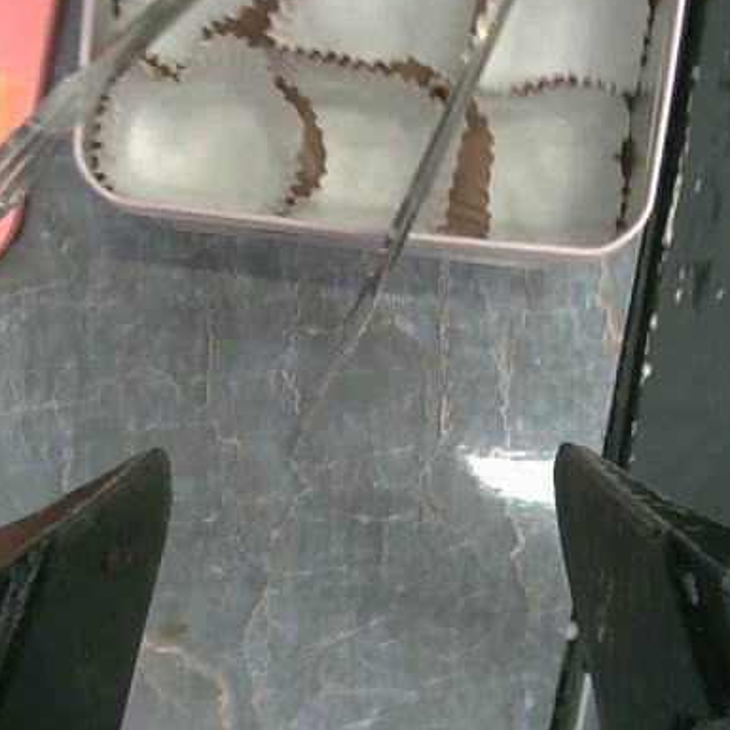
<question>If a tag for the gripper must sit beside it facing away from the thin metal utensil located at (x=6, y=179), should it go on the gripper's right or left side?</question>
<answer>Right</answer>
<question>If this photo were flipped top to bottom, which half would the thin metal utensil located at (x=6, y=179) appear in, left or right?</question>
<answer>Left</answer>
